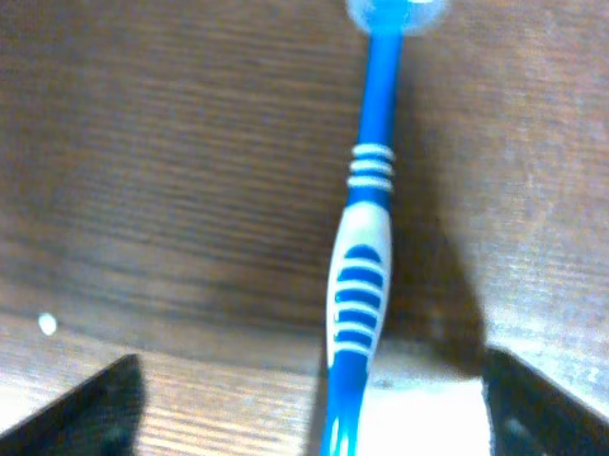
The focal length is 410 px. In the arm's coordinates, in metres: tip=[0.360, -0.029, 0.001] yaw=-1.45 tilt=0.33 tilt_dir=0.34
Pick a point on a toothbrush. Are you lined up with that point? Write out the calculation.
Toothbrush: at (387, 18)
Spot straight below the gripper: (300, 357)
Gap right in the picture: about 0.019 m
Gap up in the picture: about 0.082 m
Picture right, in the arm's axes = (cos(yaw), sin(yaw)) = (cos(-1.45), sin(-1.45)) = (0.121, -0.993)
Picture up, in the arm's axes = (-sin(yaw), cos(yaw)) = (0.993, 0.121)
Move = gap right * picture right + gap up * picture up = 0.019 * (0.121, -0.993) + 0.082 * (0.993, 0.121) = (0.084, -0.009) m
Target = tip + move = (0.360, -0.029) + (0.084, -0.009) = (0.444, -0.038) m
Distance to move = sqrt(0.084^2 + (-0.009)^2) = 0.084 m
Lined up (within 0.02 m)? 0.084 >= 0.02, so no
